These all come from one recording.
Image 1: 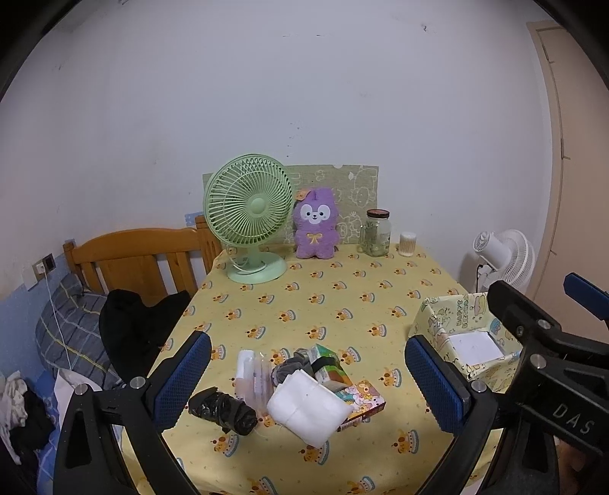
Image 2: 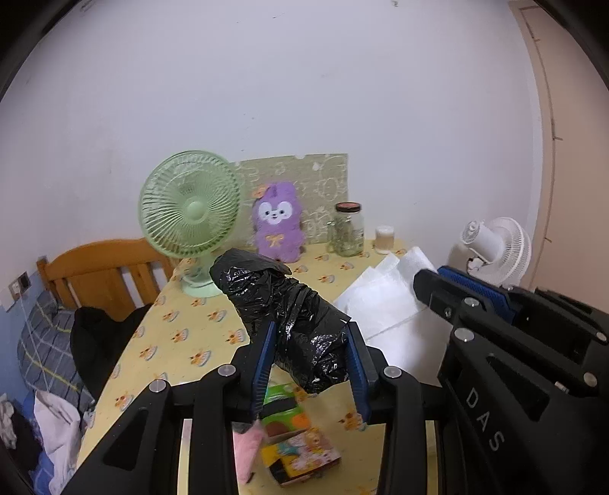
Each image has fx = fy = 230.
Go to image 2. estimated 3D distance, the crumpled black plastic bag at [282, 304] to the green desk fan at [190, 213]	0.34 m
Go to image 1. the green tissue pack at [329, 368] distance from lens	0.30 m
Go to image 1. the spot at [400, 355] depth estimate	0.36 m
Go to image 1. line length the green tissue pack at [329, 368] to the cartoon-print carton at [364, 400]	0.07 m
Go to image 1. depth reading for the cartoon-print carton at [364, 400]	0.27 m
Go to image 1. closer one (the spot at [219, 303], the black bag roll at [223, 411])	The black bag roll at [223, 411]
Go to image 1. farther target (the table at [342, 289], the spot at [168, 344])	The table at [342, 289]
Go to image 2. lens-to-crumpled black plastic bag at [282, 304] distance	0.12 m
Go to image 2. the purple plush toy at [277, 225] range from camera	0.60 m
